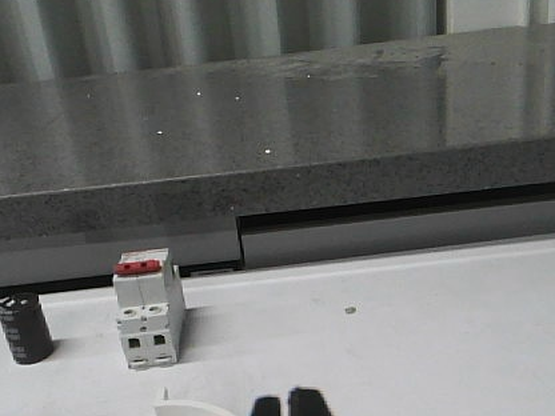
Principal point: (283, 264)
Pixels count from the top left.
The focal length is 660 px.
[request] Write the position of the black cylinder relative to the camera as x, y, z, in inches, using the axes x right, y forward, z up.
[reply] (-7.5, 18.7, -1.4)
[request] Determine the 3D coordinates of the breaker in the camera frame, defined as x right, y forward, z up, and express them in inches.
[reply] (-3.7, 17.9, -0.4)
